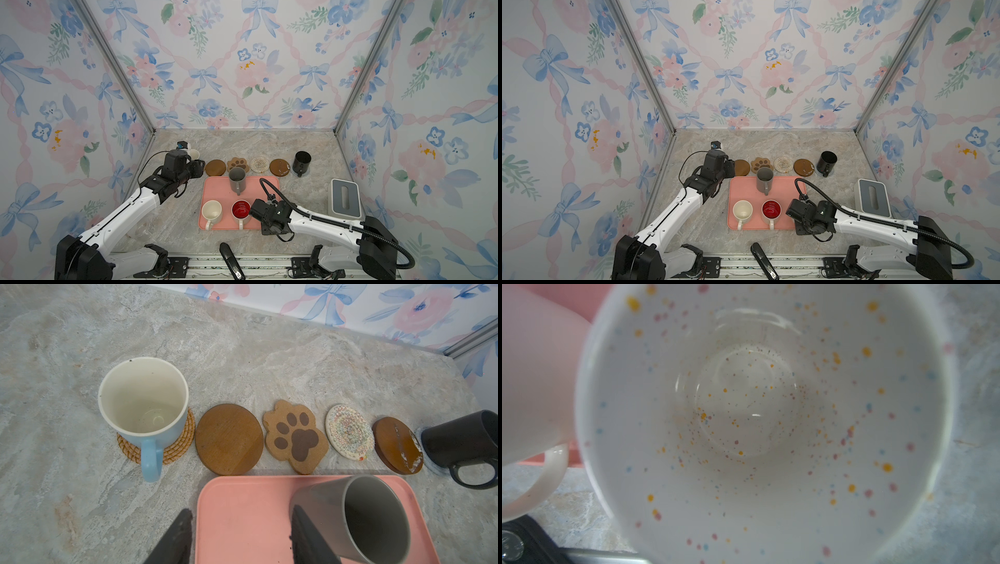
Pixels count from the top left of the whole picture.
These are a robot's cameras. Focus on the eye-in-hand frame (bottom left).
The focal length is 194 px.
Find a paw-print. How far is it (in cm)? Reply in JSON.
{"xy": [296, 436], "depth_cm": 34.0}
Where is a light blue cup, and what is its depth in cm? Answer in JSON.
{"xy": [142, 397], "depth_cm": 25.5}
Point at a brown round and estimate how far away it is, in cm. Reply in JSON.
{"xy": [228, 440], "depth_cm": 30.2}
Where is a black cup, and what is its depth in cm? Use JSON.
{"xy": [469, 440], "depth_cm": 34.2}
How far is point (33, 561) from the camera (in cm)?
20.5
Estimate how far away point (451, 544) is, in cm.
34.1
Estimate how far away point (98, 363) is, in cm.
31.0
